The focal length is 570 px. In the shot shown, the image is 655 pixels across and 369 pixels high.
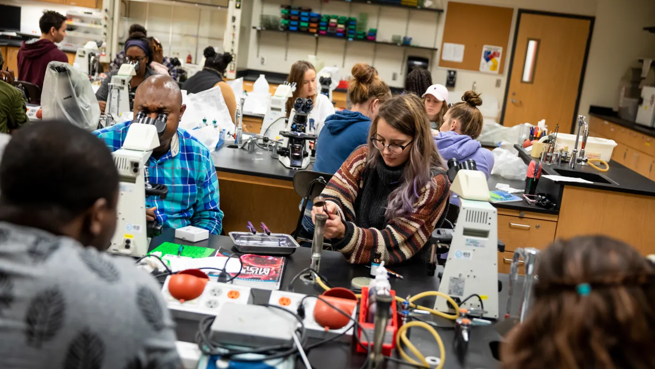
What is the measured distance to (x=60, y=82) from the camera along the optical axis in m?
3.35

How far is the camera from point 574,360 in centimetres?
79

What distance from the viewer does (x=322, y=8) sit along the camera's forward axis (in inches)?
303

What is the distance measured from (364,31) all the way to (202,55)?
2.29m

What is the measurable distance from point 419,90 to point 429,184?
2.80 metres

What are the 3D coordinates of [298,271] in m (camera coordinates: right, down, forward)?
(-0.09, 0.28, 1.81)

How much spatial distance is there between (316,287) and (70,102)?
2.40m

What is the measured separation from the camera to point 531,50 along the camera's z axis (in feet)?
24.9

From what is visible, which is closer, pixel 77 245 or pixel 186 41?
pixel 77 245

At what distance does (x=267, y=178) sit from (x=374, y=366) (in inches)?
82.1

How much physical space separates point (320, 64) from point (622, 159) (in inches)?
150

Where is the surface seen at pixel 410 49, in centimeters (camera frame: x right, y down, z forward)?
(112, -182, 773)

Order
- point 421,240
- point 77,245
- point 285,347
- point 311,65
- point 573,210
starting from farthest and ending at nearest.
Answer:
point 311,65 > point 573,210 > point 421,240 > point 285,347 > point 77,245

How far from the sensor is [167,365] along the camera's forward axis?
91 cm

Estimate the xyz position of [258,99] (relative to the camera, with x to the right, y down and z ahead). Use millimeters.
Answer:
(-644, -786, 5320)

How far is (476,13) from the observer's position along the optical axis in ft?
24.7

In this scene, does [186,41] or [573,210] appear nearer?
[573,210]

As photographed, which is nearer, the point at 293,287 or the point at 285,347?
the point at 285,347

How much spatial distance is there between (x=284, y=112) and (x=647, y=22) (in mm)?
5991

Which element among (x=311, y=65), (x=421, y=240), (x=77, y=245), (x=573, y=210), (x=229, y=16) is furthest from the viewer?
(x=229, y=16)

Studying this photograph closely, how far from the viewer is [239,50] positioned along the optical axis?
24.4 feet

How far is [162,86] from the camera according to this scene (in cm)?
224

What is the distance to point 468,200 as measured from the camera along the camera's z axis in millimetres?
1658
